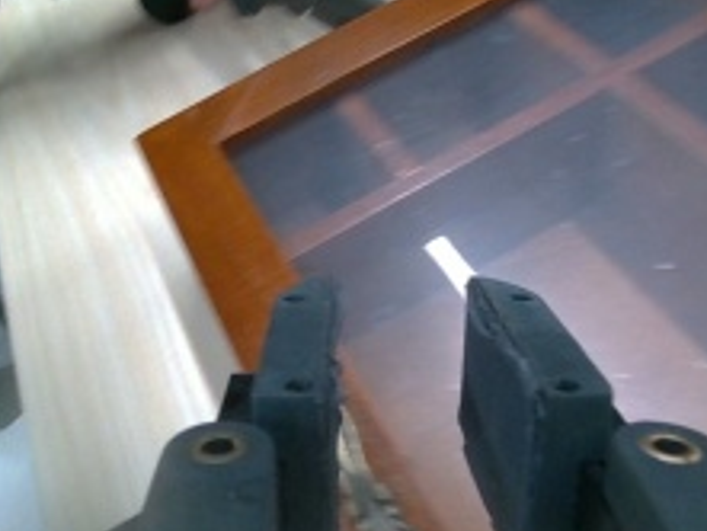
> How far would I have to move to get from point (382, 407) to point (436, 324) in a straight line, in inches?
1 inch.
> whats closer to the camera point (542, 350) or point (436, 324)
Point (542, 350).
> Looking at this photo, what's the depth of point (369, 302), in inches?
7 inches.
